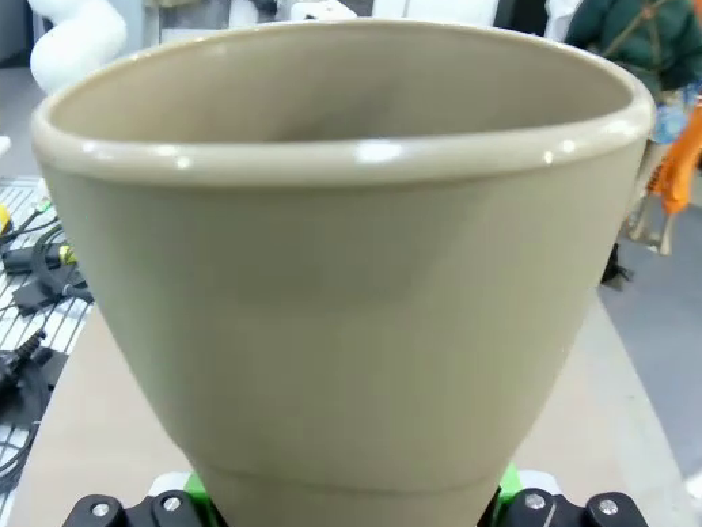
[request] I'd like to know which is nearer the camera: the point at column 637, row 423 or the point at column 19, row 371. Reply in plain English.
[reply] That's the point at column 19, row 371.
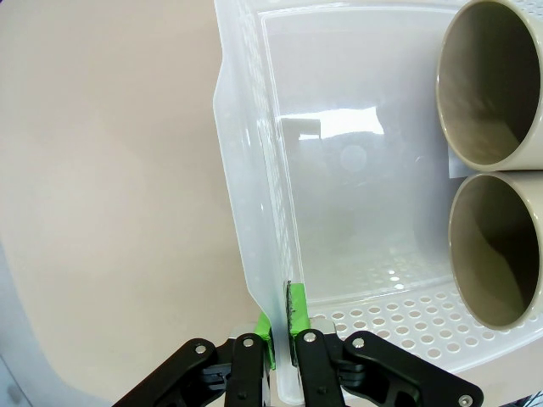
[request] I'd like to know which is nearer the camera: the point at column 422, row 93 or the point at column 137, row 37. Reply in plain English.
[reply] That's the point at column 422, row 93.
